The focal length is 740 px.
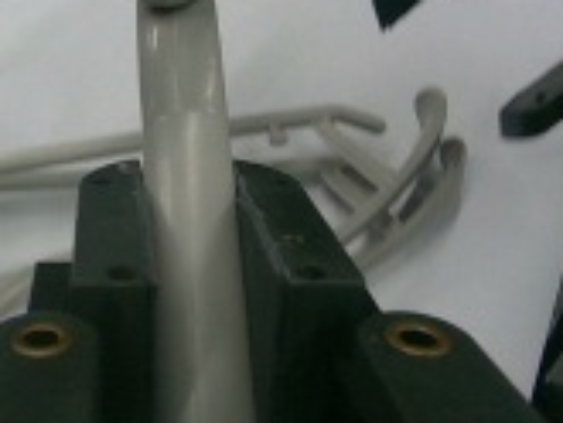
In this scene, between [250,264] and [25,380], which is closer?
[25,380]

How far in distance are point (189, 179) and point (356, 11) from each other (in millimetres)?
424

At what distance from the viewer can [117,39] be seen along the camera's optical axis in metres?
0.436

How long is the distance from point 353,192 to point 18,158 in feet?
0.548

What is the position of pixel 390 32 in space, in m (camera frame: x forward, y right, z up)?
(0.501, 0.068, 0.117)

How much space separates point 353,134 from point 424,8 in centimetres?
15.2

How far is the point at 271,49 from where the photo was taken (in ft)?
1.511

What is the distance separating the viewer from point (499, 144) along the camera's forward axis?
1.463 ft

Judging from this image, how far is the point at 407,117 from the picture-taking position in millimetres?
445

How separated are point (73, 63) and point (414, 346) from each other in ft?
1.226

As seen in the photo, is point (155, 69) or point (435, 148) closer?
point (155, 69)

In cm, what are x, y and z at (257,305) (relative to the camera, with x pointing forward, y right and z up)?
(9.0, -0.3, -1.1)

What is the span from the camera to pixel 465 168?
0.426 metres

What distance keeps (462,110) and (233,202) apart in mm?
372

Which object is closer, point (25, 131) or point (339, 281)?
point (339, 281)

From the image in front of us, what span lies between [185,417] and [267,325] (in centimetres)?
1.5

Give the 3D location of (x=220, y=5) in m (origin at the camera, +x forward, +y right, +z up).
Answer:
(0.481, -0.040, 0.135)

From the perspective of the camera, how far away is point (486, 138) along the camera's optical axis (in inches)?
17.62

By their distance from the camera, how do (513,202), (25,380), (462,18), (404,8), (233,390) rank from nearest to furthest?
(25,380) < (233,390) < (404,8) < (513,202) < (462,18)

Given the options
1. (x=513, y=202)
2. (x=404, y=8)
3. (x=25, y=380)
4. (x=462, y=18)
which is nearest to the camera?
(x=25, y=380)

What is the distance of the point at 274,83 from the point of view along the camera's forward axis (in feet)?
1.442

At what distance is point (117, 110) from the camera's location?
395 mm

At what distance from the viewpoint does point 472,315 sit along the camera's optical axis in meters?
0.358
